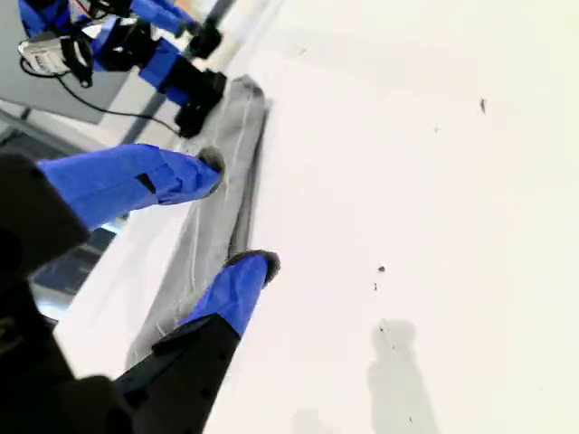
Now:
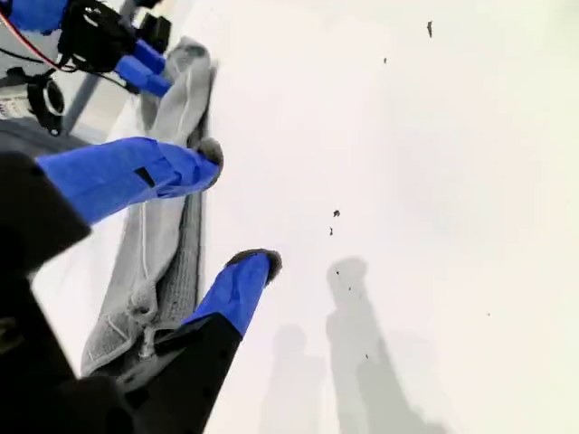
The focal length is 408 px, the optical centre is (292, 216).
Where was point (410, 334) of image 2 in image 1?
[456, 403]
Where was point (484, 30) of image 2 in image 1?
[538, 110]
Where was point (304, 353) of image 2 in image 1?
[343, 408]
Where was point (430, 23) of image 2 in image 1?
[483, 100]
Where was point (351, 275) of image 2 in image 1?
[396, 333]
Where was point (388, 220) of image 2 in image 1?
[436, 283]
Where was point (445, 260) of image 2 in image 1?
[495, 331]
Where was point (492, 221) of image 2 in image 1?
[545, 296]
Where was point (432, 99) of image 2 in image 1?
[484, 171]
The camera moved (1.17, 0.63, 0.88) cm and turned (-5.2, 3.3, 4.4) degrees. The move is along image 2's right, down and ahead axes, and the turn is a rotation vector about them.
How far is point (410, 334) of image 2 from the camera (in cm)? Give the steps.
In image 1: (456, 403)
Lens distortion: small
Corrected for the turn = (456, 403) rotated by (5.2, -3.3, -4.4) degrees = (436, 345)
Disparity in x = 436 − 410 = 26 px
Pixels from centre = 436 − 292 = 144 px
Depth = (focal length × move right − pixels from centre × move ahead) / disparity = (408 × 1.17 − 144 × 0.88) / 26 = (477.36 − 126.72) / 26 = 350.64 / 26 = 13.5 cm
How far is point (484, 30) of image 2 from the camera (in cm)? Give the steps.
In image 1: (538, 110)
Lens distortion: small
Corrected for the turn = (538, 110) rotated by (5.2, -3.3, -4.4) degrees = (504, 56)
Disparity in y = 56 − 30 = 26 px
Pixels from centre = 56 − 216 = -160 px
Depth = (focal length × move down − pixels from centre × move ahead) / disparity = (408 × 0.63 − (-160) × 0.88) / 26 = (257.04 − (-140.8)) / 26 = 397.84 / 26 = 15.3 cm
